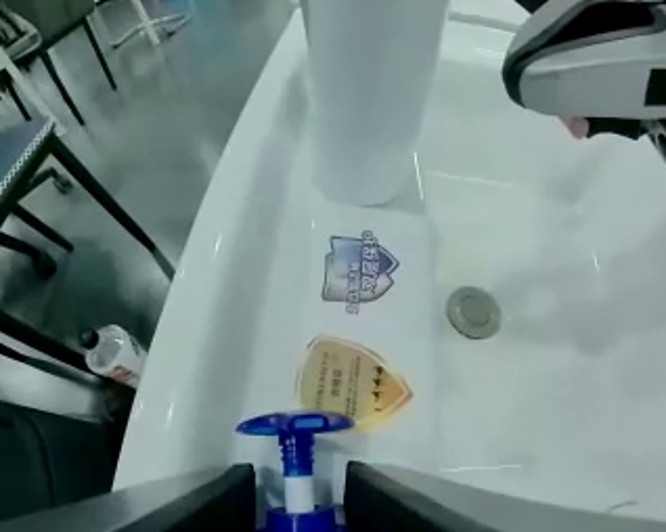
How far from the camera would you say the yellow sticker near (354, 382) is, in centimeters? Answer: Around 12.4 centimeters.
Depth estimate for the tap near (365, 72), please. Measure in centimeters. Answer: The depth is 11.5 centimeters.
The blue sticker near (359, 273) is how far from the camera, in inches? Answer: Around 5.9 inches.
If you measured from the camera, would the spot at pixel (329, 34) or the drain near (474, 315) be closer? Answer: The spot at pixel (329, 34) is closer to the camera.
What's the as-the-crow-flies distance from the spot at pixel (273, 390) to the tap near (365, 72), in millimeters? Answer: Just about 130 millimeters.
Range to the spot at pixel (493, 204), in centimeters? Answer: The depth is 34.4 centimeters.
